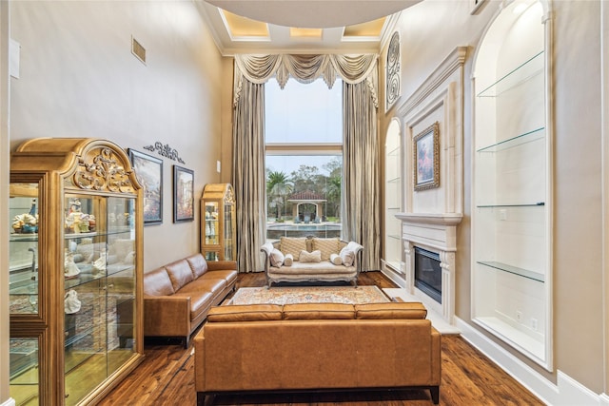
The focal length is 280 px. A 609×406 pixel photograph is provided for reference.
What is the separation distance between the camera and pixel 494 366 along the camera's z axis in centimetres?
254

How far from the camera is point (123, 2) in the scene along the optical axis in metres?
3.01

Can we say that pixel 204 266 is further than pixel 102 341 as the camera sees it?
Yes

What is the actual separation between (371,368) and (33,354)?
7.09 ft

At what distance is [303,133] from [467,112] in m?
4.19

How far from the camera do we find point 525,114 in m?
2.56

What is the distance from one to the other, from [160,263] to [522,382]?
4.00m

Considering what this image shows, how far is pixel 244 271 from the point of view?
20.8ft

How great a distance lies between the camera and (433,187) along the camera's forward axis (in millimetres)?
3801

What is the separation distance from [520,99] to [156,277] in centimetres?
419

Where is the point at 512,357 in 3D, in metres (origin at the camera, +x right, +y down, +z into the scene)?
(1.75, 1.31, 2.40)

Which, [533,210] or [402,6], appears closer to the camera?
[402,6]

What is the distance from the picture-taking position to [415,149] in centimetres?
446

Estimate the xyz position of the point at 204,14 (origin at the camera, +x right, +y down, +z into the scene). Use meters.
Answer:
(-1.86, -3.48, 5.26)

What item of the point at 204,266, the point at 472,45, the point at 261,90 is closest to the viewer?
the point at 472,45

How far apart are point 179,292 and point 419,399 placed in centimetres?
288

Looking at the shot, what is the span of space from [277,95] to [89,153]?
5.21 m

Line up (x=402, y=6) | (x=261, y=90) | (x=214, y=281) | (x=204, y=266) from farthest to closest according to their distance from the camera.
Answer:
(x=261, y=90) > (x=204, y=266) > (x=214, y=281) > (x=402, y=6)

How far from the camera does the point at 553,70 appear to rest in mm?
2043

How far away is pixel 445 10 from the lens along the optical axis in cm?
356

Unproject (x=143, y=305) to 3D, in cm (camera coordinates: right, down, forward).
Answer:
(-154, 98, 271)

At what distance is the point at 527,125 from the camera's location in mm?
2545

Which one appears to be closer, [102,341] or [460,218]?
[102,341]
